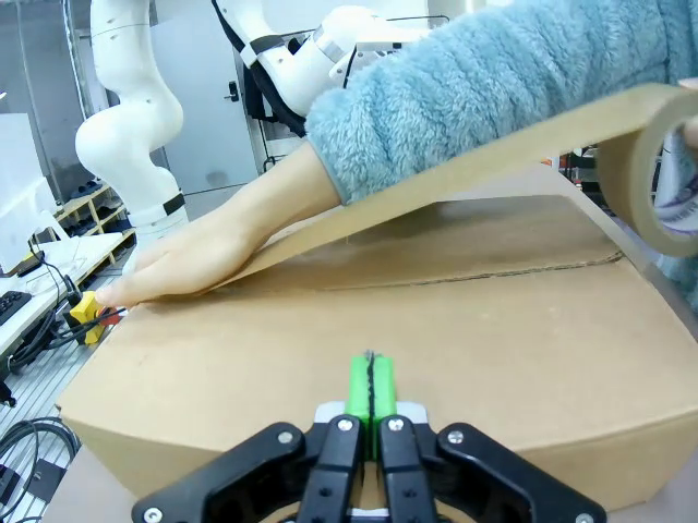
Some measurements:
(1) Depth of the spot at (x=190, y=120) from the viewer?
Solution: The camera is 143.7 in from the spot at (x=190, y=120).
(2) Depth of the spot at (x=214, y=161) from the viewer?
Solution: The camera is 153.0 in from the spot at (x=214, y=161).
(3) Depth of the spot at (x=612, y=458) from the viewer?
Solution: The camera is 5.0 in from the spot at (x=612, y=458).
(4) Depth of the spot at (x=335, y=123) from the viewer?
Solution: The camera is 8.4 in from the spot at (x=335, y=123).
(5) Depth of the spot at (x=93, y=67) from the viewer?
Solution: The camera is 105.5 in from the spot at (x=93, y=67).
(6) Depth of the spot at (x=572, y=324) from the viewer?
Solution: The camera is 7.0 in from the spot at (x=572, y=324).
